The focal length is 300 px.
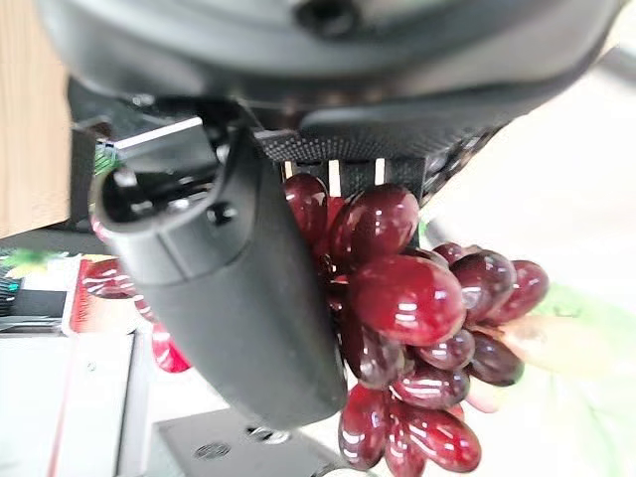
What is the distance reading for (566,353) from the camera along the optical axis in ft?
0.417

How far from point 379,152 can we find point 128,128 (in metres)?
0.053

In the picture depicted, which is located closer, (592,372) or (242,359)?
(242,359)

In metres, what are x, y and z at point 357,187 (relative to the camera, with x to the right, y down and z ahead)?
(0.016, -0.022, 0.113)

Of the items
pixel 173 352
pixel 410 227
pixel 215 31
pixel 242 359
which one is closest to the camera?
pixel 215 31

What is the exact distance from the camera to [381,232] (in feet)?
0.284

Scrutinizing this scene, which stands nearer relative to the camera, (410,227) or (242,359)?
(242,359)

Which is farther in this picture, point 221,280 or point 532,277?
point 532,277

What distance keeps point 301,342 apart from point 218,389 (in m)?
0.021

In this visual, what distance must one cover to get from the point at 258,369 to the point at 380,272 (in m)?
0.039

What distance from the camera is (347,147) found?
2.82 inches

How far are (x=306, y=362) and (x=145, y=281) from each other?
0.040 meters

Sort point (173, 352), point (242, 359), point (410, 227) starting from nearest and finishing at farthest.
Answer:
1. point (242, 359)
2. point (410, 227)
3. point (173, 352)

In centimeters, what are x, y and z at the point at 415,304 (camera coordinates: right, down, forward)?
(2.5, 1.4, 7.3)

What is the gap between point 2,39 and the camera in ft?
0.468

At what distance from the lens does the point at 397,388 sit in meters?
0.110

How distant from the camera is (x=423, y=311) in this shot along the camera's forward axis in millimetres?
72

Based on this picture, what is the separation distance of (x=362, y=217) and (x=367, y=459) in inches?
3.56

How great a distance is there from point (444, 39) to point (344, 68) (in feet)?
0.043

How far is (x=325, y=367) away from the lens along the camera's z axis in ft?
0.258

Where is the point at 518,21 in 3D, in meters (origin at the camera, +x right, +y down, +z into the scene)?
(0.025, -0.028, 0.037)

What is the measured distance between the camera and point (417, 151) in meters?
0.074

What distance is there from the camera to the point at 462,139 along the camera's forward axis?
0.065 meters
